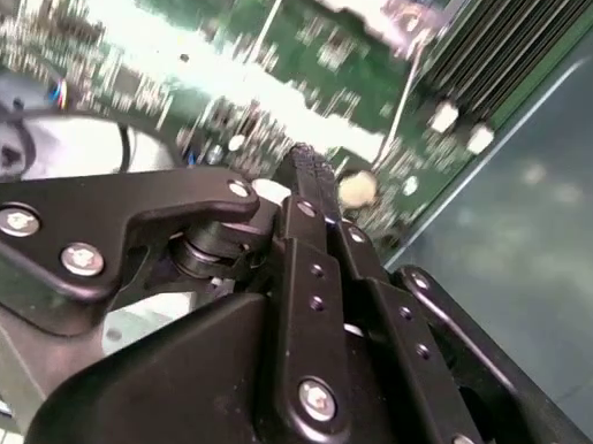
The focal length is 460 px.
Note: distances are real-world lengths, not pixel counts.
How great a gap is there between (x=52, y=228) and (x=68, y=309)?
1.5 cm

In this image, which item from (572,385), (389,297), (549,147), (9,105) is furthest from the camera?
(572,385)

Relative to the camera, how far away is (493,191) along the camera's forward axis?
0.222 meters

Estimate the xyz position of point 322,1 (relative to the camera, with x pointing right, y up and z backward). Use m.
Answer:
(0.011, 0.092, -0.189)

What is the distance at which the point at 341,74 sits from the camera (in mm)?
206

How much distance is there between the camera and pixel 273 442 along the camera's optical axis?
60 millimetres

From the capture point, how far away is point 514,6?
0.190 meters

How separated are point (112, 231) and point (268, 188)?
68 mm

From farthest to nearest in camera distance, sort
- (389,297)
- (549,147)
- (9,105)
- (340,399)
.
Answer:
(9,105) → (549,147) → (389,297) → (340,399)

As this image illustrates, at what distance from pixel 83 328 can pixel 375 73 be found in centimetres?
17.4

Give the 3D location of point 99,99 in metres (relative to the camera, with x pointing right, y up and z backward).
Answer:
(-0.094, 0.059, -0.212)

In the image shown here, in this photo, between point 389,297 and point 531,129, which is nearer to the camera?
point 389,297

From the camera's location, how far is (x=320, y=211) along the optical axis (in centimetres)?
12.8

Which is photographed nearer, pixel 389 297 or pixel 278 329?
pixel 278 329

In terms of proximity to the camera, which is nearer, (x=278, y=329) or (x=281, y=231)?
(x=278, y=329)

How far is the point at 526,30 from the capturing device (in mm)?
195

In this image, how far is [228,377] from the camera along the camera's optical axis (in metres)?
0.068

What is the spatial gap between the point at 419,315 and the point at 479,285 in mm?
167

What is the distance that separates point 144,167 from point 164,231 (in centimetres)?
16.5

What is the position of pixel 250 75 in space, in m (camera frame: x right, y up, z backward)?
(-0.021, 0.067, -0.206)

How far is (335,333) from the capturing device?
79 millimetres

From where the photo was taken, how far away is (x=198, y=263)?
0.108m

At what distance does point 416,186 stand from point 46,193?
0.194m
